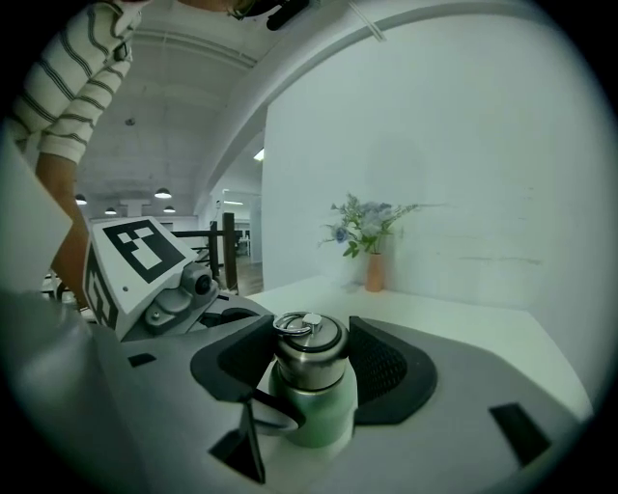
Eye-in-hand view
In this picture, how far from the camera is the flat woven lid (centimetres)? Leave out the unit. No flat woven lid in view.
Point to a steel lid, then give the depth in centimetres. (x=310, y=346), 8.4 centimetres
